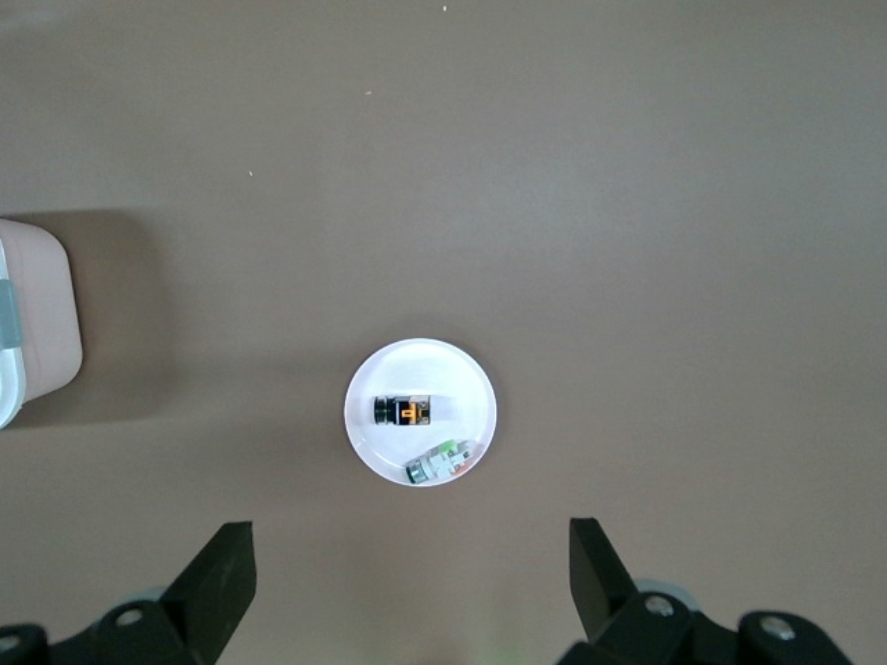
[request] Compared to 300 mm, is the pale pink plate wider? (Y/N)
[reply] N
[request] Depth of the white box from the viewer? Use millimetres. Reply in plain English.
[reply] Measured from the camera, the white box is 561 mm away.
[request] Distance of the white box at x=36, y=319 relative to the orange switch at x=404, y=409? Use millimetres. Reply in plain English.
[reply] The Euclidean distance from the orange switch to the white box measures 405 mm.
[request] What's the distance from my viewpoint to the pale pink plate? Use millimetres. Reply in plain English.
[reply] Looking through the camera, the pale pink plate is about 661 mm away.
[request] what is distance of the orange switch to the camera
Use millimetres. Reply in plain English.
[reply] The image puts the orange switch at a depth of 643 mm.
